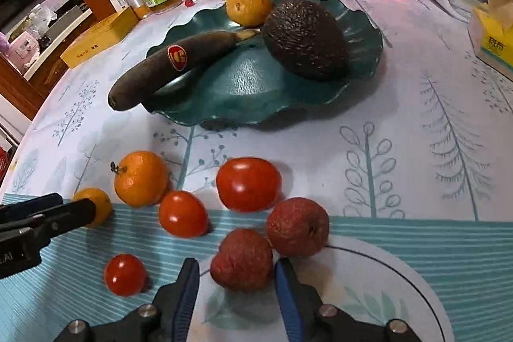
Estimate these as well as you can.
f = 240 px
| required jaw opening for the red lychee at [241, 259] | 0.030 meters |
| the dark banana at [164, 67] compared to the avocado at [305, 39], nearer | the avocado |
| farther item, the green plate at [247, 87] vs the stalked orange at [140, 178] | the green plate |
